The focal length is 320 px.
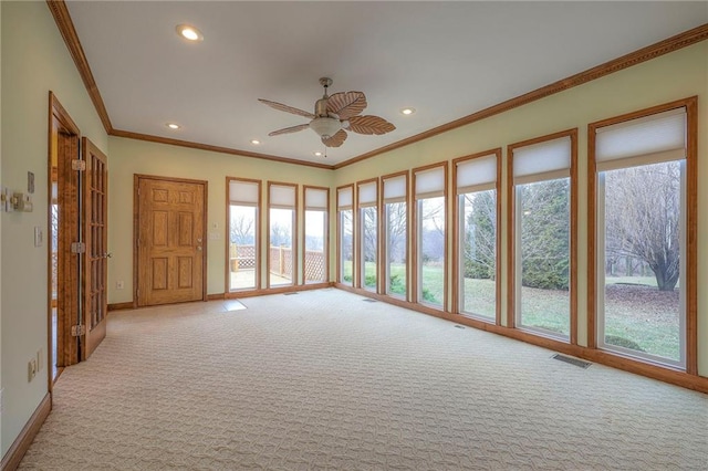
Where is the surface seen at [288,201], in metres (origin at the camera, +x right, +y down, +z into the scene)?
(-1.34, -0.69, 6.54)

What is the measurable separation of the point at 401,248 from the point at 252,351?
3.03m

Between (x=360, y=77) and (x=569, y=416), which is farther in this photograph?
(x=360, y=77)

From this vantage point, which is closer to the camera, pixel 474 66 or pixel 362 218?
pixel 474 66

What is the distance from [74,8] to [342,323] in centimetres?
389

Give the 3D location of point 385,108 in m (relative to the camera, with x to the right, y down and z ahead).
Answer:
(0.39, -1.57, 3.96)

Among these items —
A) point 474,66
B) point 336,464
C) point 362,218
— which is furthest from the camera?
point 362,218

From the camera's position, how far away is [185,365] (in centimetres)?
291

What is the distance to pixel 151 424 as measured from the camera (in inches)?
79.9

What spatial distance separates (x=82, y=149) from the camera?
9.95 feet

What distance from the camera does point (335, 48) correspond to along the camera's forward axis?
2.68 metres

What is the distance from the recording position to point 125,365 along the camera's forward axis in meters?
2.91

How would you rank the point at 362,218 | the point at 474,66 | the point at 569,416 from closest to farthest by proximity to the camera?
the point at 569,416, the point at 474,66, the point at 362,218

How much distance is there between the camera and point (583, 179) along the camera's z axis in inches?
125

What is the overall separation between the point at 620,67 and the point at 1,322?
15.6 ft

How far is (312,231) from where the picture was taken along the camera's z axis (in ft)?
22.8

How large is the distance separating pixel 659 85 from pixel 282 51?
3.20 metres

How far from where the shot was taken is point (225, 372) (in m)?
2.78

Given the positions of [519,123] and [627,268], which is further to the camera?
[519,123]

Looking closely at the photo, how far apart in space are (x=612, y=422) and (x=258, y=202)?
5.72 metres

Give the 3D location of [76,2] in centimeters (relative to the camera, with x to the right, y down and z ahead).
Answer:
(-189, -159, 218)

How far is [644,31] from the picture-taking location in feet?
8.09

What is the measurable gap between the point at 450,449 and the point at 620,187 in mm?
2813
